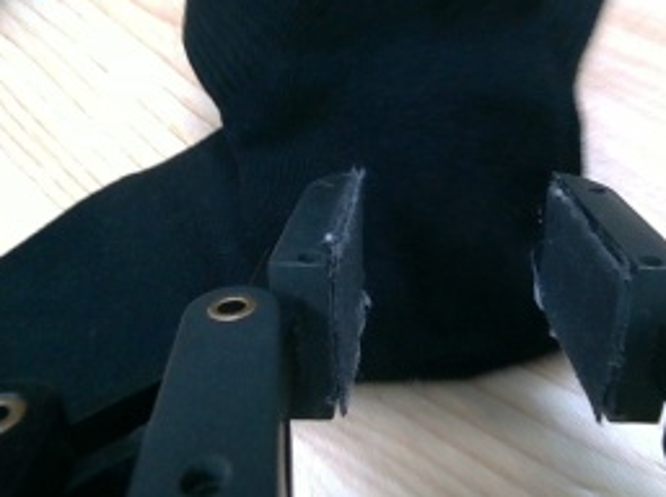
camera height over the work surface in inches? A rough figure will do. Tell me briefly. The camera is at 5 inches.
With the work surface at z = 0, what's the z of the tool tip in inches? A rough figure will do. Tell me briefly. The tips are 1 inch up.
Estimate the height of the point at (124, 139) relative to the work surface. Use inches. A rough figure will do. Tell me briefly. Its height is 0 inches.
